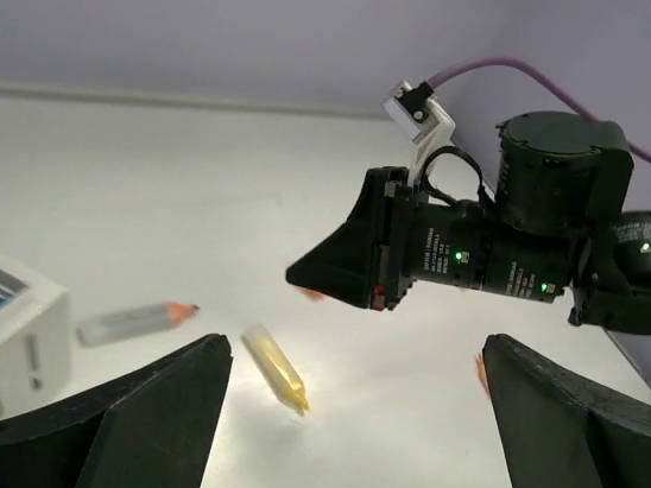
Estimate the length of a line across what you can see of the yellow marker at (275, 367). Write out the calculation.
Physical size ≈ 10.2 cm
Endpoints: (251, 326), (303, 413)
Size in pixels = sqrt((303 - 251)^2 + (413 - 326)^2) = 101 px
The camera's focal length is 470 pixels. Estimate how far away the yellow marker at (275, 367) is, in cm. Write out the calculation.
Distance from the camera = focal length * physical size / size in pixels = 470 * 10.2 / 101 = 47.5 cm
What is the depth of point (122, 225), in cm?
48.8
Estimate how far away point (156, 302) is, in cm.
45.2
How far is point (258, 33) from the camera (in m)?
0.658
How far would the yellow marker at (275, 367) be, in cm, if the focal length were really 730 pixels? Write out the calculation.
Distance from the camera = focal length * physical size / size in pixels = 730 * 10.2 / 101 = 73.7 cm
